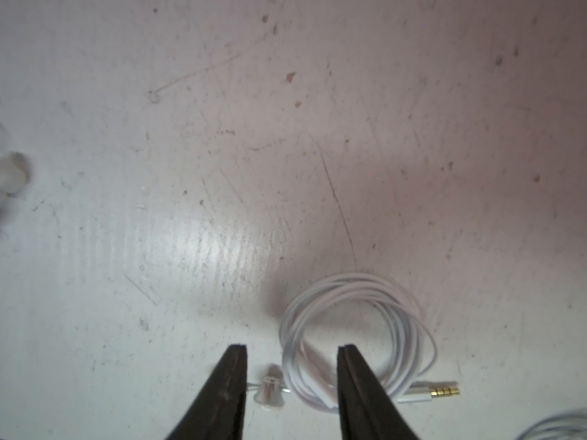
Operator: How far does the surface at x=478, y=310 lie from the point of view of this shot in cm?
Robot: 11.3 centimeters.
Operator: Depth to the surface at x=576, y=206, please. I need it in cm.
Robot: 10.0 centimeters.
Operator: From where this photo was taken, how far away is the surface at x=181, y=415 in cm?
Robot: 13.9 centimeters.
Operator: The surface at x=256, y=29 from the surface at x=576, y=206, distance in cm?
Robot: 14.4 centimeters.
